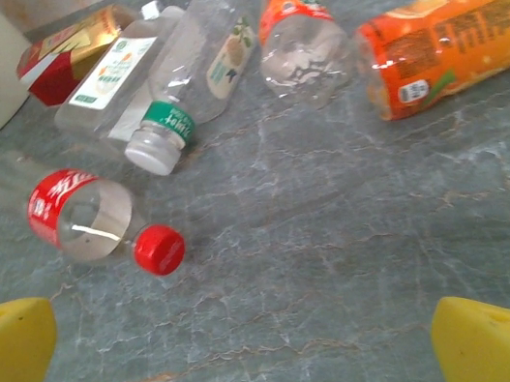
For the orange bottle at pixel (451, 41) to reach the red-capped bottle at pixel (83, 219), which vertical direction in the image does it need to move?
Down.

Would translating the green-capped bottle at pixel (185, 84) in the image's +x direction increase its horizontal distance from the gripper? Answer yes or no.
No.

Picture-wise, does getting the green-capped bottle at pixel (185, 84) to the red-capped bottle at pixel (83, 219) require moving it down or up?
Down.

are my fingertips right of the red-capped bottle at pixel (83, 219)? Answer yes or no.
Yes.

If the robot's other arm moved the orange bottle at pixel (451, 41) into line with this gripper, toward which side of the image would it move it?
Left.

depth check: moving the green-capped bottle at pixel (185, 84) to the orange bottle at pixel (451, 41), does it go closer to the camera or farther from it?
Closer.

